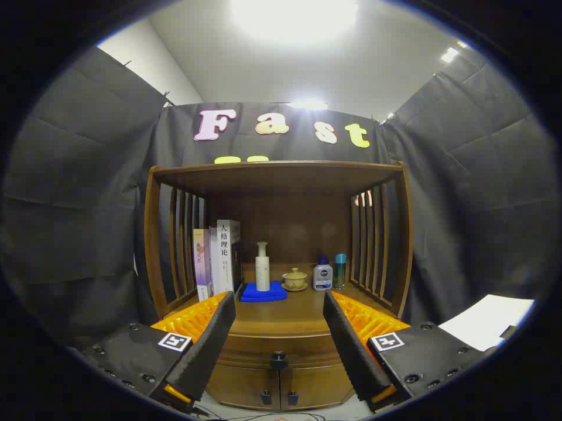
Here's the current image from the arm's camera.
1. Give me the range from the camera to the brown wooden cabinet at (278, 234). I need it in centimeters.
67.8
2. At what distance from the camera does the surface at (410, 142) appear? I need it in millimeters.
1095
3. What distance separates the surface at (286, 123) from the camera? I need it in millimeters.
1214
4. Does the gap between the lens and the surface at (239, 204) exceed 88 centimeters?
No
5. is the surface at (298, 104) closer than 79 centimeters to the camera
No
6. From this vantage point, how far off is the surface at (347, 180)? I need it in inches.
18.0
